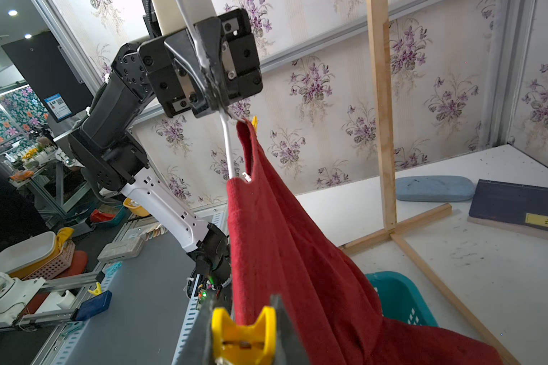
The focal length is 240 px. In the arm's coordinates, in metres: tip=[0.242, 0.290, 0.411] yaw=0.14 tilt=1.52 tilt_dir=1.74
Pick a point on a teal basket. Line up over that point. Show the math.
Teal basket: pixel (404, 307)
Where the gripper would land: (243, 309)
Error right in the image ≈ 0.142 m
Error up in the image ≈ 0.166 m
Image right, in the arm's axes = (cos(yaw), sin(yaw)) = (cos(0.14), sin(0.14)) = (0.990, 0.140)
Image up, in the arm's axes = (-sin(yaw), cos(yaw)) = (-0.140, 0.990)
Move = error right * image right + error up * image up = 0.142 * (0.990, 0.140) + 0.166 * (-0.140, 0.990) = (0.117, 0.184) m
Target = tip + move = (0.242, 0.290) + (0.117, 0.184) = (0.359, 0.474) m
Distance to move = sqrt(0.117^2 + 0.184^2) = 0.218 m
Lined up already (within 0.02 m)? 0.218 >= 0.02, so no
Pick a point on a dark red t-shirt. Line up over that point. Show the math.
Dark red t-shirt: pixel (364, 349)
Where the gripper would land: (243, 309)
Error right in the image ≈ 0.059 m
Error up in the image ≈ 0.094 m (measured parallel to the ground, though from here the point appears below the landing spot)
Image right, in the arm's axes = (cos(yaw), sin(yaw)) = (cos(0.14), sin(0.14)) = (0.990, 0.140)
Image up, in the arm's axes = (-sin(yaw), cos(yaw)) = (-0.140, 0.990)
Move = error right * image right + error up * image up = 0.059 * (0.990, 0.140) + 0.094 * (-0.140, 0.990) = (0.045, 0.101) m
Target = tip + move = (0.242, 0.290) + (0.045, 0.101) = (0.287, 0.391) m
Distance to move = sqrt(0.045^2 + 0.101^2) = 0.111 m
Lined up already (within 0.02 m)? 0.111 >= 0.02, so no
